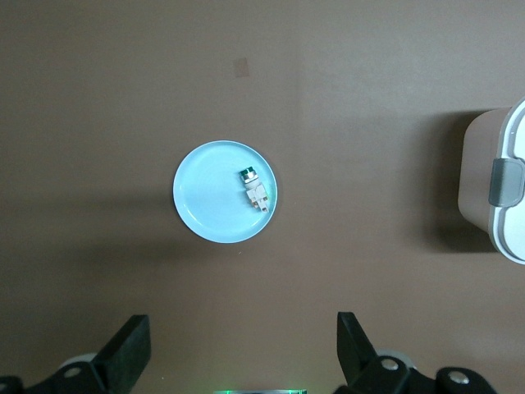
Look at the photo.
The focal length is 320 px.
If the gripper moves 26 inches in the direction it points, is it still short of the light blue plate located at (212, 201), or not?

no

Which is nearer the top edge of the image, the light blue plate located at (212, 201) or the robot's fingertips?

the light blue plate located at (212, 201)

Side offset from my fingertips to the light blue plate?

3.4 inches to the left

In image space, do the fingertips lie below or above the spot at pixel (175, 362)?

above

